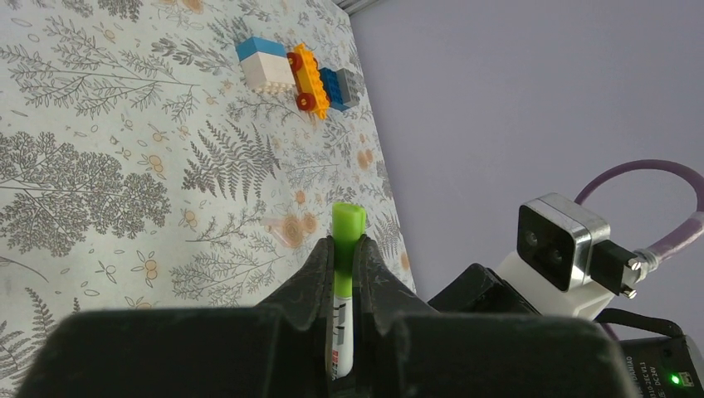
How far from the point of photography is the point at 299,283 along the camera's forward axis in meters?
0.093

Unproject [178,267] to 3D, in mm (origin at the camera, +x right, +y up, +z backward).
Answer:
(-159, -59, -322)

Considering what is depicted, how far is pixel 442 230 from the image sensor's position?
2.564ft

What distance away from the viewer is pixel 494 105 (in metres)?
0.720

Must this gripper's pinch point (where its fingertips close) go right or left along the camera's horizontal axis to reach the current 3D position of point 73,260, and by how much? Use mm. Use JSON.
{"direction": "left", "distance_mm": 199}

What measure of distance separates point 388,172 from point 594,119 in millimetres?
410

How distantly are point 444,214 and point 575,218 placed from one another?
0.597 meters

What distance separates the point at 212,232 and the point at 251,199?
0.237 feet

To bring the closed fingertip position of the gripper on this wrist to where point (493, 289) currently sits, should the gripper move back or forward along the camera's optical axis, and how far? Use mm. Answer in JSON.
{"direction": "forward", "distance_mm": 51}

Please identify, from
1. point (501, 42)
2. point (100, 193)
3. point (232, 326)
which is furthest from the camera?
point (501, 42)

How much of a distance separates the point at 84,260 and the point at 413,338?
12.06 inches

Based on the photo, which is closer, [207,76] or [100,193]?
[100,193]

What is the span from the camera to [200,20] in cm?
41.6

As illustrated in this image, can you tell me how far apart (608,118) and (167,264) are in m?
0.730

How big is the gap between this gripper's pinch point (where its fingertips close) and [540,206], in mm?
119

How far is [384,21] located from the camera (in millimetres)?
813

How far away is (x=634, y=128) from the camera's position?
619 mm

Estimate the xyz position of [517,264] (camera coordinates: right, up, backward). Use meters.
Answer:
(0.102, -0.039, -0.221)

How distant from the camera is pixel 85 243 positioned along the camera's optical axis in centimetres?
26.2

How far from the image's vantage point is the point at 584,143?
2.144 ft

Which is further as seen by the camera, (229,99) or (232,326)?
(229,99)

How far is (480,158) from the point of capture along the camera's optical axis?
73.8 centimetres

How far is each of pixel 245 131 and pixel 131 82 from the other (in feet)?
0.447

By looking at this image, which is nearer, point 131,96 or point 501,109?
point 131,96

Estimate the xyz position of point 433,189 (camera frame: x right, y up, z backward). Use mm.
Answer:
(176, 29, -785)

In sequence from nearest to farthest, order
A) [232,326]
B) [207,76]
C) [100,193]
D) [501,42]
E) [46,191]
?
[232,326] < [46,191] < [100,193] < [207,76] < [501,42]

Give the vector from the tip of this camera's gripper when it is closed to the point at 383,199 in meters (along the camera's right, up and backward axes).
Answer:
(0.066, 0.026, -0.603)
